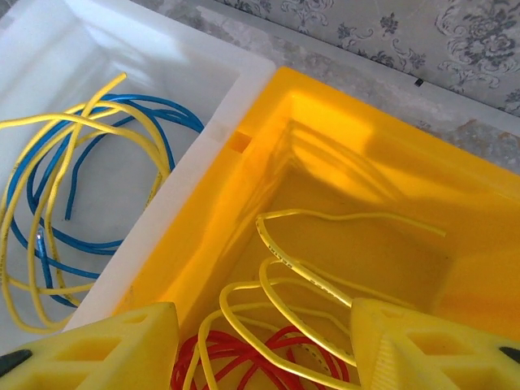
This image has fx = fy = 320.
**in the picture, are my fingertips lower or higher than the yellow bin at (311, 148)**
lower

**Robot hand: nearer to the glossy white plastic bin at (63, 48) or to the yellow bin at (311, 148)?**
the yellow bin

